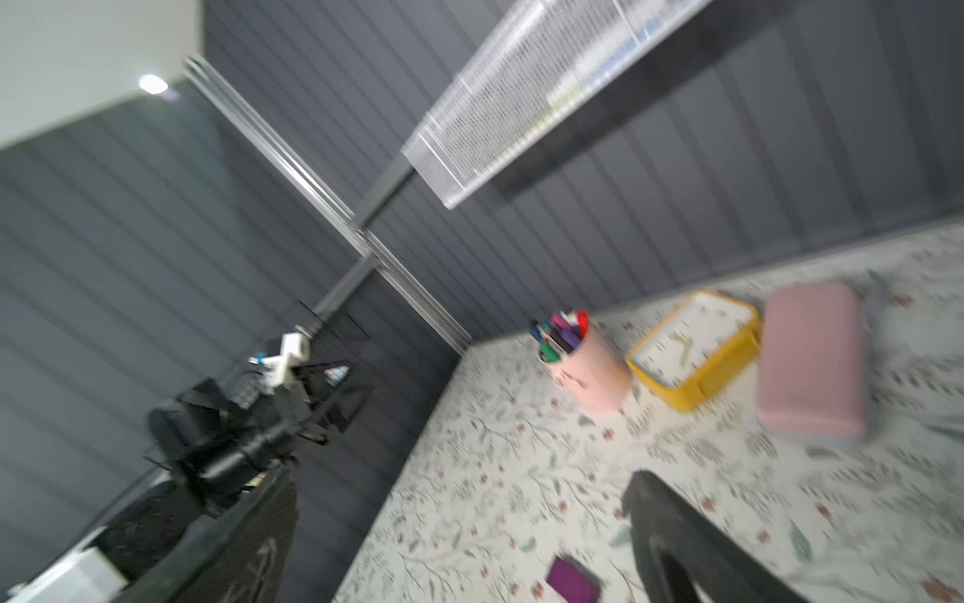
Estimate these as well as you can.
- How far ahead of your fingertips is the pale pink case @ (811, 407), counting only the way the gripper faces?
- 169 millimeters.
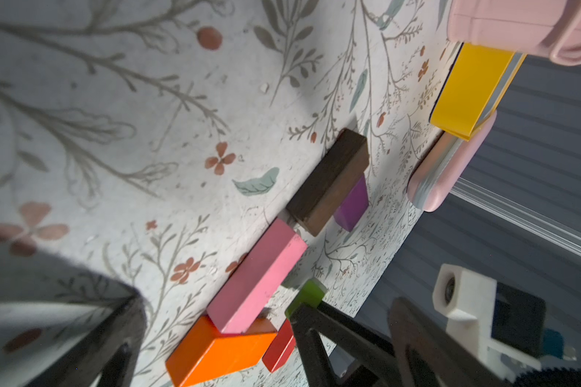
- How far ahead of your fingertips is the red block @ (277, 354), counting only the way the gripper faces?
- 72 millimeters.
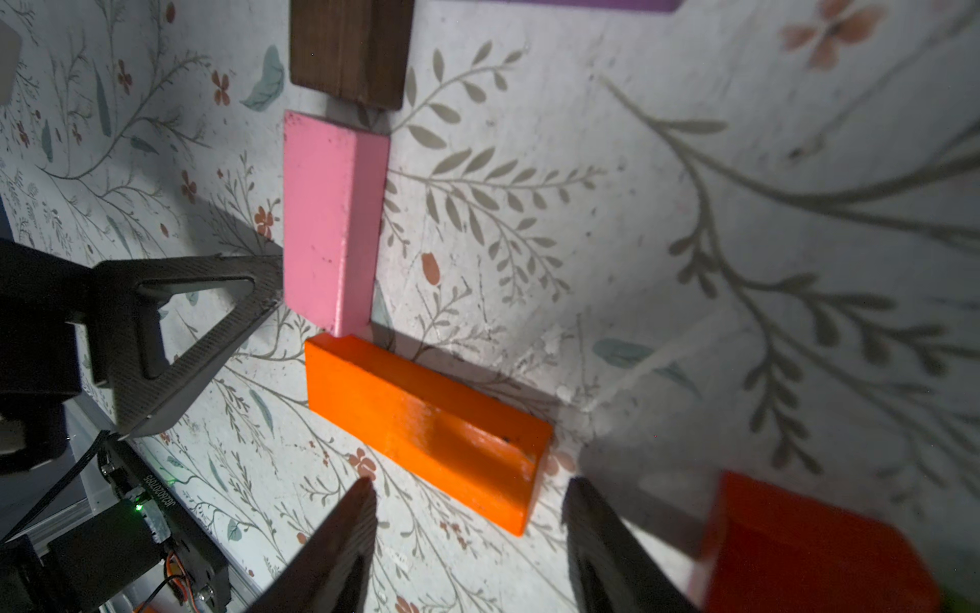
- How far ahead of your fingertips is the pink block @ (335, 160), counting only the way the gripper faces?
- 38 millimeters.
